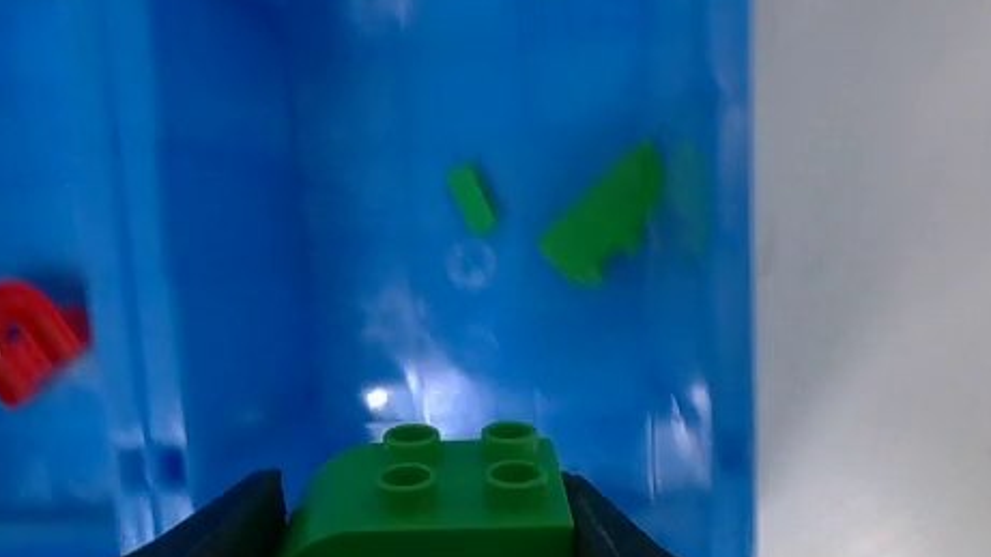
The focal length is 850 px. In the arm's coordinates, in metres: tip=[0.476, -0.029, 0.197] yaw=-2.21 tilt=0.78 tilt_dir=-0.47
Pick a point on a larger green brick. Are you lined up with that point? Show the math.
Larger green brick: pixel (426, 538)
Spot straight below the gripper: (415, 495)
Gap right in the image ≈ 0.008 m
Gap up in the image ≈ 0.001 m
Image right, in the arm's axes = (cos(yaw), sin(yaw)) = (cos(-2.21), sin(-2.21)) = (-0.597, -0.803)
Image up, in the arm's axes = (-sin(yaw), cos(yaw)) = (0.803, -0.597)
Move = gap right × image right + gap up × image up = 0.008 × (-0.597, -0.803) + 0.001 × (0.803, -0.597) = (-0.004, -0.007) m
New position = tip + move = (0.476, -0.029) + (-0.004, -0.007) = (0.472, -0.036) m
Distance to move = √((-0.004)² + (-0.007)²) = 0.008 m
Lined up (within 0.02 m)? 0.008 < 0.02, so yes
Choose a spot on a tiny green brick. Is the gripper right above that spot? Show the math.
Tiny green brick: pixel (465, 183)
Spot straight below the gripper: (415, 495)
Gap right in the image ≈ -0.016 m (measured in the arm's xy plane; from this camera angle, the point appears right of the landing spot)
Gap up in the image ≈ 0.075 m
Image right, in the arm's axes = (cos(yaw), sin(yaw)) = (cos(-2.21), sin(-2.21)) = (-0.597, -0.803)
Image up, in the arm's axes = (-sin(yaw), cos(yaw)) = (0.803, -0.597)
Move = gap right × image right + gap up × image up = -0.016 × (-0.597, -0.803) + 0.075 × (0.803, -0.597) = (0.070, -0.032) m
New position = tip + move = (0.476, -0.029) + (0.070, -0.032) = (0.546, -0.061) m
Distance to move = √(0.070² + (-0.032)²) = 0.077 m
Lined up (within 0.02 m)? 0.077 ≥ 0.02, so no
